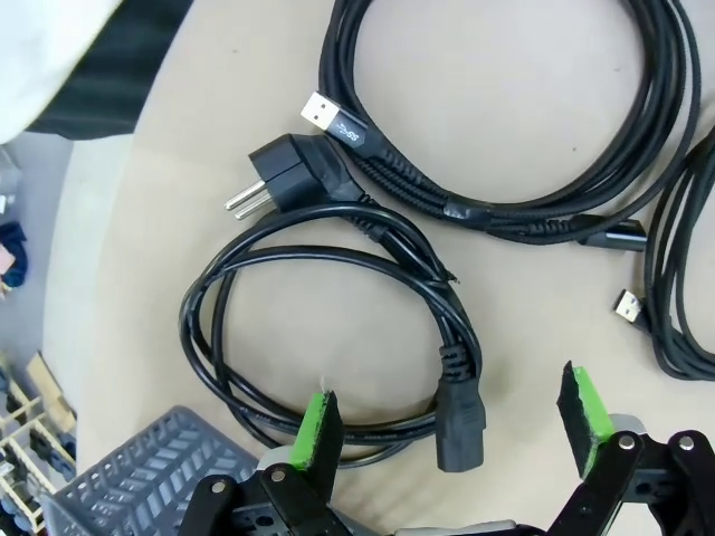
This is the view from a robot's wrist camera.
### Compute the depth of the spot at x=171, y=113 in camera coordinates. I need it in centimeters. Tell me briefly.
From the lens, the spot at x=171, y=113 is about 20.3 cm away.

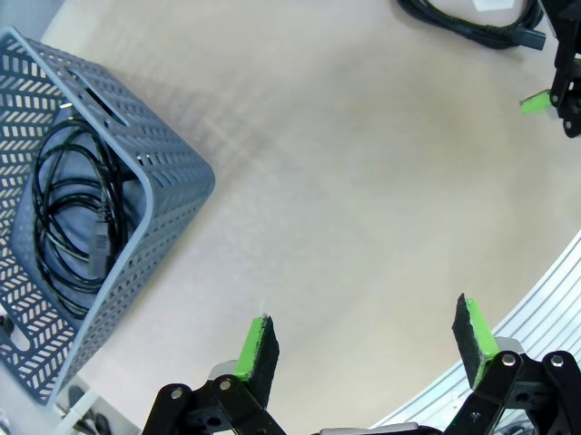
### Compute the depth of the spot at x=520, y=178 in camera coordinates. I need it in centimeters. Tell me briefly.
From the lens, the spot at x=520, y=178 is about 25.0 cm away.

